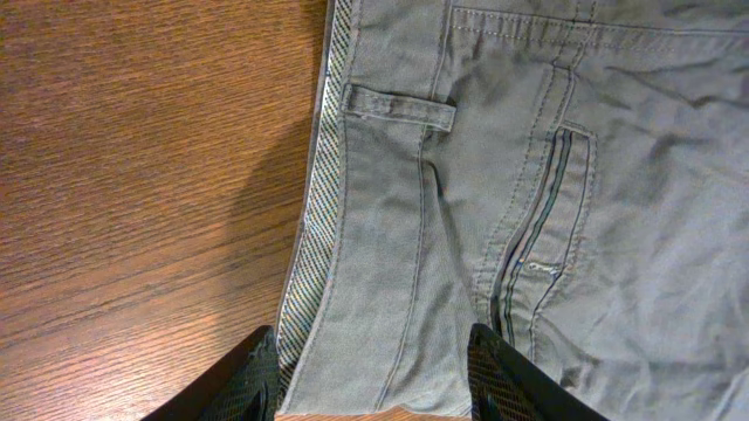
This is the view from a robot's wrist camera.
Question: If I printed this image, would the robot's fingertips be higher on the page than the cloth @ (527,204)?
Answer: no

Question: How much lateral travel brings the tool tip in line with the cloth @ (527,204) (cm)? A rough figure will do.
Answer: right 8 centimeters

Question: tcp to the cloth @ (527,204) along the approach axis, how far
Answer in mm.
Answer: 106 millimeters

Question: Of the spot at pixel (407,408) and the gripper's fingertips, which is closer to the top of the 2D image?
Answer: the gripper's fingertips

